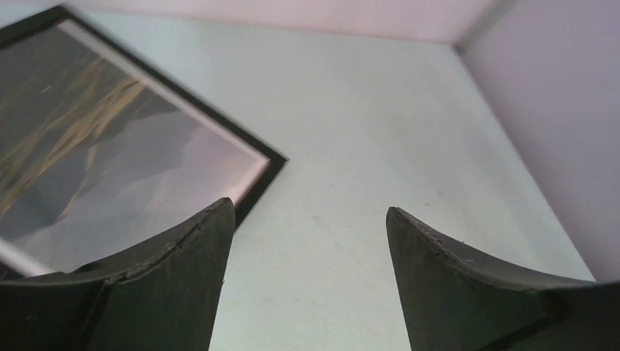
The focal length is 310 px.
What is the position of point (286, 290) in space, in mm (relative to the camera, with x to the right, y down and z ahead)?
(-34, 159, 439)

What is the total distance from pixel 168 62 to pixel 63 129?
0.644ft

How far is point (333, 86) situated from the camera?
2.155ft

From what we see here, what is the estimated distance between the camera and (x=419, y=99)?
746 millimetres

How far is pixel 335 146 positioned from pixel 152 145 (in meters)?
0.307

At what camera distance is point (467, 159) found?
71.0 centimetres

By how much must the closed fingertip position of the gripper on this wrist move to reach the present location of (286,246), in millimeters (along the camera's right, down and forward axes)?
(-36, 86, 317)

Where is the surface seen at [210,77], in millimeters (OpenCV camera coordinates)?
(-179, -175, 553)

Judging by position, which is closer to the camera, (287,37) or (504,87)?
(287,37)

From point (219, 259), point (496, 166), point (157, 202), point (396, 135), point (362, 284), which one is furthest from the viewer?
point (496, 166)

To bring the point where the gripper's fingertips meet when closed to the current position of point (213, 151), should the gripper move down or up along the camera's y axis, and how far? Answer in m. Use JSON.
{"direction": "up", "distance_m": 0.059}

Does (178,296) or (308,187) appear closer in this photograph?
(178,296)

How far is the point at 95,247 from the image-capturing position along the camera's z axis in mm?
379

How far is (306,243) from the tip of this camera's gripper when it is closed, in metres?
0.342

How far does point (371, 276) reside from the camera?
0.495 metres

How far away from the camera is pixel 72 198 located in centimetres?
39.3

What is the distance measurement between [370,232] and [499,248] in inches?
11.73

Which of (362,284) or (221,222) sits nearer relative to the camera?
(221,222)

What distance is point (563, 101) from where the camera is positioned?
737 mm

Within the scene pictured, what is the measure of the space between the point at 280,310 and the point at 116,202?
260mm

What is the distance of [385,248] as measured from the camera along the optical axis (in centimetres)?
52.8

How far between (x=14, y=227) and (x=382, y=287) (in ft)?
1.602

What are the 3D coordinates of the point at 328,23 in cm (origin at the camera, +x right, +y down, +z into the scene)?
(3.9, -34.5, 70.5)

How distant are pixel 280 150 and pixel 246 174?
0.078 meters

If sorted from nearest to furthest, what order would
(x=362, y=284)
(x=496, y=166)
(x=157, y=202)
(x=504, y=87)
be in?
(x=157, y=202) → (x=362, y=284) → (x=496, y=166) → (x=504, y=87)

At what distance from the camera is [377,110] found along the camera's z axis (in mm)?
675

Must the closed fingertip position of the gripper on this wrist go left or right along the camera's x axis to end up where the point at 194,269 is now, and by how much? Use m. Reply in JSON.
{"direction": "left", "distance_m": 0.037}
